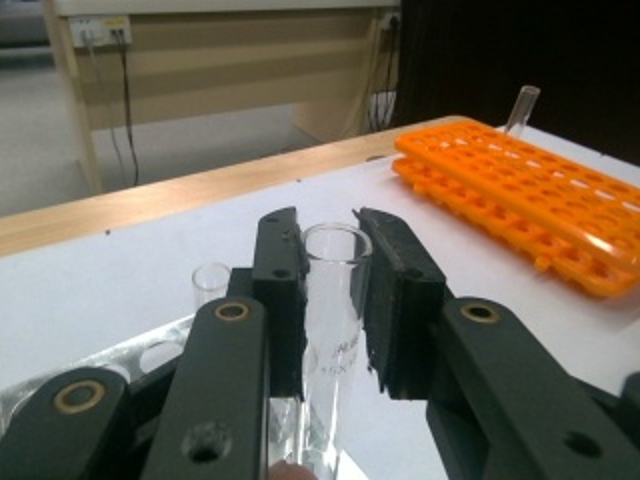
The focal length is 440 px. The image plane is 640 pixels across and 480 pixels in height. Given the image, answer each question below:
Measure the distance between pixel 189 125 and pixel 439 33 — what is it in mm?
1402

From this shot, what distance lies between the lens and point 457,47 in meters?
1.419

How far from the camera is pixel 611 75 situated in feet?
3.570

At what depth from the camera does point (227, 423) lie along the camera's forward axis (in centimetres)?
5.1

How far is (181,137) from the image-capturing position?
2147mm

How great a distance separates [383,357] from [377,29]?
1.864 metres

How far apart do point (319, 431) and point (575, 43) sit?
133.3 centimetres

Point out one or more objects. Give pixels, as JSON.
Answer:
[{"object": "clear glass test tube", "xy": [331, 331]}]

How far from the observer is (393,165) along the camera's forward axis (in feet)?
1.536

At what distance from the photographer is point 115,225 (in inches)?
15.79

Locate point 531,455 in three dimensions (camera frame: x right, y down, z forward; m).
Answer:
(0.023, 0.024, 0.049)

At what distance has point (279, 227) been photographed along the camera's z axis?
0.098 metres

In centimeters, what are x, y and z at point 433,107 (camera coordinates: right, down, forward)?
(37.9, -45.1, 150.7)

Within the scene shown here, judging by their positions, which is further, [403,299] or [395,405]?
[395,405]

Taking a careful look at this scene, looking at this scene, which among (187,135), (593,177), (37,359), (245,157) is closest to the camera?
(37,359)

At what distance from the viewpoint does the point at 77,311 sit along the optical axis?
0.929 ft

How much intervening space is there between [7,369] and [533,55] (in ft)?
4.548

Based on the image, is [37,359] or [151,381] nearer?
[151,381]
